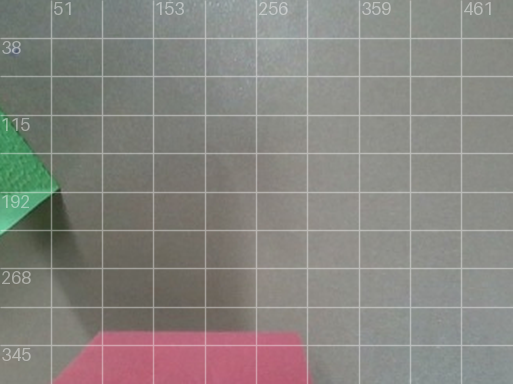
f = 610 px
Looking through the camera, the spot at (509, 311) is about 230 mm away.
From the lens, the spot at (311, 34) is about 225 mm away.
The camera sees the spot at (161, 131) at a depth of 231 mm.
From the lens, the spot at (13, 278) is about 240 mm away.
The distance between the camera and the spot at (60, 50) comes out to 231 mm.
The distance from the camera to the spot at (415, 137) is 226 mm.
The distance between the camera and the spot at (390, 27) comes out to 224 mm.
